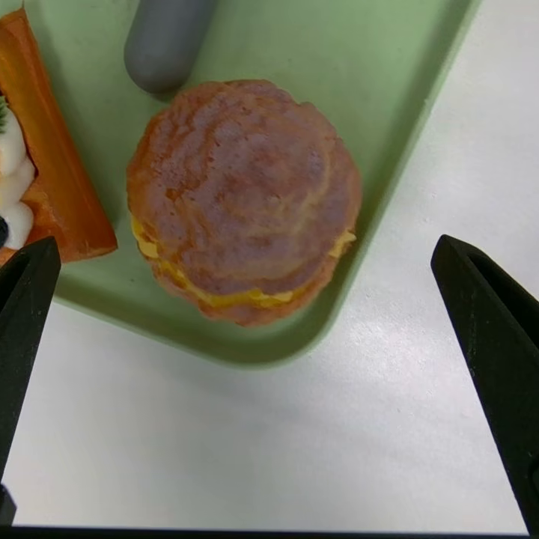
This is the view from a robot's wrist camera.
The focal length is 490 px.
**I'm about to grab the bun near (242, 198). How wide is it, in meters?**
It's about 0.069 m across.

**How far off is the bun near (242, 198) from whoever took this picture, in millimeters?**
It's roughly 128 mm from the lens.

